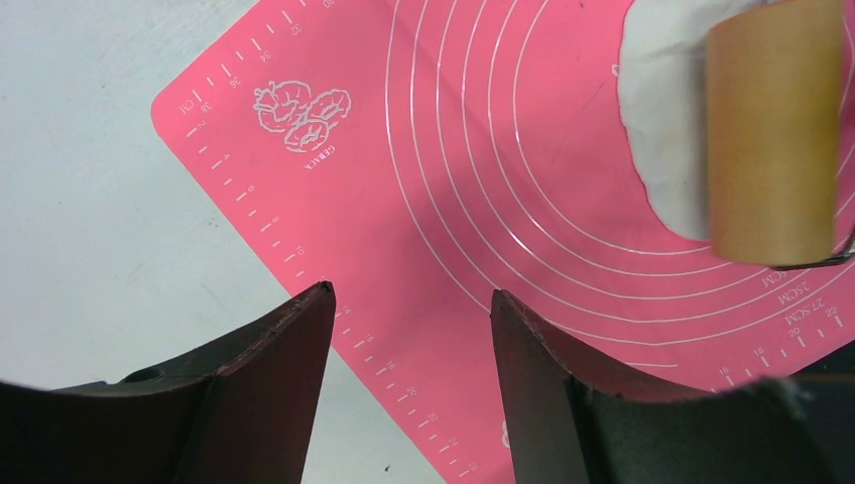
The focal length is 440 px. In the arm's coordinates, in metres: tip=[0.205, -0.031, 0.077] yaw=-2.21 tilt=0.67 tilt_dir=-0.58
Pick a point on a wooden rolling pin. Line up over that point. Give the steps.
Wooden rolling pin: at (773, 47)
Spot straight below the gripper: (422, 250)
Gap right in the picture ≈ 0.130 m
Gap up in the picture ≈ 0.087 m
Picture right, in the arm's axes = (cos(yaw), sin(yaw)) = (cos(-2.21), sin(-2.21)) = (-0.597, -0.803)
Picture up, in the arm's axes = (-sin(yaw), cos(yaw)) = (0.803, -0.597)
Move = gap right × picture right + gap up × picture up = 0.130 × (-0.597, -0.803) + 0.087 × (0.803, -0.597) = (-0.008, -0.156) m
Target = tip + move = (0.205, -0.031) + (-0.008, -0.156) = (0.197, -0.187) m
Length of the move = √((-0.008)² + (-0.156)²) = 0.156 m
Lined up already (within 0.02 m)? 0.156 ≥ 0.02, so no
